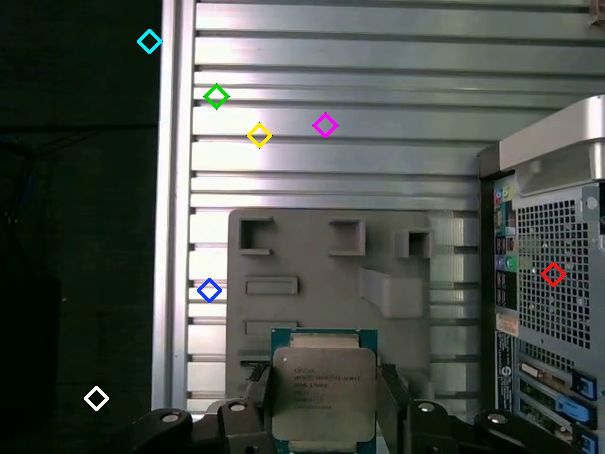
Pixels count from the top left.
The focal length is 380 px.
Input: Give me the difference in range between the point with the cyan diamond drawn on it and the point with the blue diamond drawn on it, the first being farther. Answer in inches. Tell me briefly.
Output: It's 33.2 inches deeper.
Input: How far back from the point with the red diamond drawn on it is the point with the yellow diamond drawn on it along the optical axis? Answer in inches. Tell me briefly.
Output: That's about 4.1 inches.
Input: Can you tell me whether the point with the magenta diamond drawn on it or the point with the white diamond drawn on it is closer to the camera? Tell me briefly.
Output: Closer: the point with the magenta diamond drawn on it
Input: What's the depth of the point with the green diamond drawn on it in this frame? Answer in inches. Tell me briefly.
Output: 16.3 inches from the camera.
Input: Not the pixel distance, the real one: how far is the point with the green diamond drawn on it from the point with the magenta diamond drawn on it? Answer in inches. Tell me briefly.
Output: The distance is about 5.0 inches.
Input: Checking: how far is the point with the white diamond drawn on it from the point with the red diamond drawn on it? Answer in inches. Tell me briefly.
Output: approx 53.0 inches
